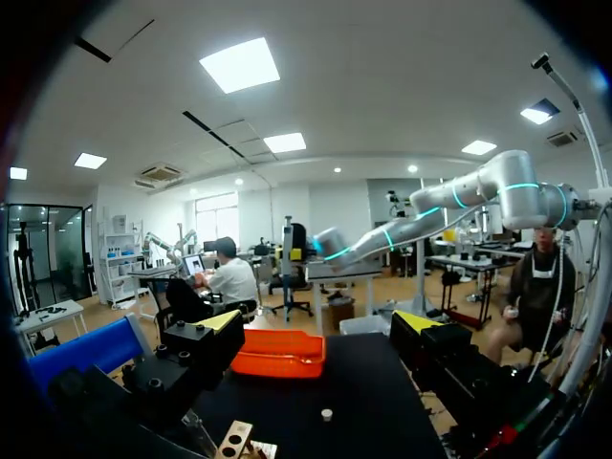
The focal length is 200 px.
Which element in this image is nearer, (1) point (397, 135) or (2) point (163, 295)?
(2) point (163, 295)

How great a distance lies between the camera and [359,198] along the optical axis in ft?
17.470

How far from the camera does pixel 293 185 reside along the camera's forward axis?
17.346ft

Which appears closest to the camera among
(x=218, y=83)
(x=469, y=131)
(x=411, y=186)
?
(x=218, y=83)

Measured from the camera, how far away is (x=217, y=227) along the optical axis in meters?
5.357

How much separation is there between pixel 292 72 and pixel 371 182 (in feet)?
14.078

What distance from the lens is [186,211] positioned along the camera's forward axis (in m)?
5.331

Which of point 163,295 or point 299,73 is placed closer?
point 163,295

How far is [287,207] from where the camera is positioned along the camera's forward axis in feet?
17.408

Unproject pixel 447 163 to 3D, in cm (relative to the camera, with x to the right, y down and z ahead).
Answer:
(300.7, -174.4, 370.7)

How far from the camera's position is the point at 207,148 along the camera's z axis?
2.673 metres

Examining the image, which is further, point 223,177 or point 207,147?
point 223,177

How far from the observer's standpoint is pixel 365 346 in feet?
1.976

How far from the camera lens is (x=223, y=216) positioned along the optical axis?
534.6 centimetres

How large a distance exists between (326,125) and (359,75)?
1.124 m

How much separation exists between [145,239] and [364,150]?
3895 mm

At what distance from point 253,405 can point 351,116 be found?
2870mm

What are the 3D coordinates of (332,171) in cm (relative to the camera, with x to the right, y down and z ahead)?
(38.6, -155.8, 450.3)

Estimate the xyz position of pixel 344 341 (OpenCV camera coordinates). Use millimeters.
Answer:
(103, 364, 651)

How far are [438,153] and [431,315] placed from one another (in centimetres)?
327.0

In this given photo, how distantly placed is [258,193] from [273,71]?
4161 mm

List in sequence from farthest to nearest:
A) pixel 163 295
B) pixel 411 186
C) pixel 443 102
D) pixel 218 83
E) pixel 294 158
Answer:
pixel 411 186, pixel 294 158, pixel 443 102, pixel 218 83, pixel 163 295

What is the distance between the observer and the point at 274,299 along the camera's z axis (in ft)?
11.301
